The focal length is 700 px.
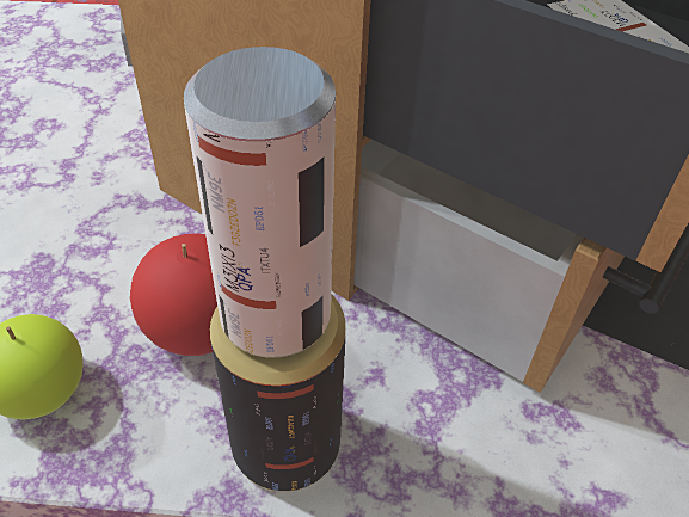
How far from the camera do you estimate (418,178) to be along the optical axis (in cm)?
57.6

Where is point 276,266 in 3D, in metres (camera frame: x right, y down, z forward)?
(-0.027, 0.003, 0.271)

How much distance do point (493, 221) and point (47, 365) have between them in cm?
33.4

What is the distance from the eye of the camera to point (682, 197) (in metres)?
0.305

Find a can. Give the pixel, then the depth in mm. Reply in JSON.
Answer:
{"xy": [283, 406], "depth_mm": 333}

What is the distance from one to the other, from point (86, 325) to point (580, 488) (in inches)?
13.10

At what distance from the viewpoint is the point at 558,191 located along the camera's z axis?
0.344 meters

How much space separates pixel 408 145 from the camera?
385 mm

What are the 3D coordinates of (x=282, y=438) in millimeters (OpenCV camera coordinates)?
(-32, 91, 356)

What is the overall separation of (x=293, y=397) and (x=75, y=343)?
0.565 ft

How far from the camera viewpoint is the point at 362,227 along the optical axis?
45.5cm

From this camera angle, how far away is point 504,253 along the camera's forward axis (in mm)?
393

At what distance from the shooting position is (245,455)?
38.4cm

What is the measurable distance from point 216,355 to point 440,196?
0.944 ft

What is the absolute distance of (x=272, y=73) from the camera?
0.794 ft
